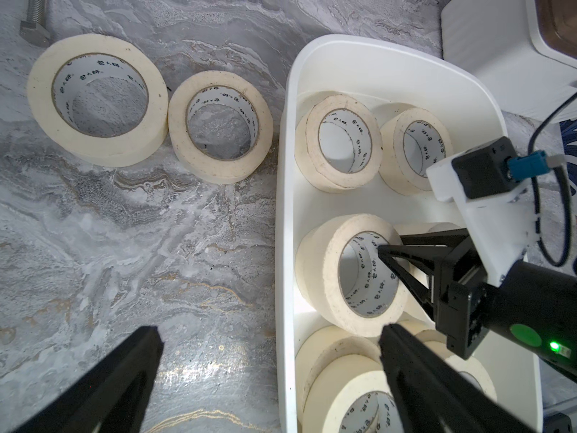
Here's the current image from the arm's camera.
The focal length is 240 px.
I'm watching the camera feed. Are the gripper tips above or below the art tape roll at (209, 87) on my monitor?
below
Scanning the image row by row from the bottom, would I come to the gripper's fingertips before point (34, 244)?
yes
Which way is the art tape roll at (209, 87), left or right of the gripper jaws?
left
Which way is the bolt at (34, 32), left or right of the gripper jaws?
left
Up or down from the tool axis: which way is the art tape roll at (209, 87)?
up
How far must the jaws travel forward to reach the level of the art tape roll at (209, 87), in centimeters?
23 cm
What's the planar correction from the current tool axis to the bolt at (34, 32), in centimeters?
left: 23 cm, then up: 12 cm
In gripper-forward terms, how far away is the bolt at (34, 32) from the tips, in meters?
0.22 m
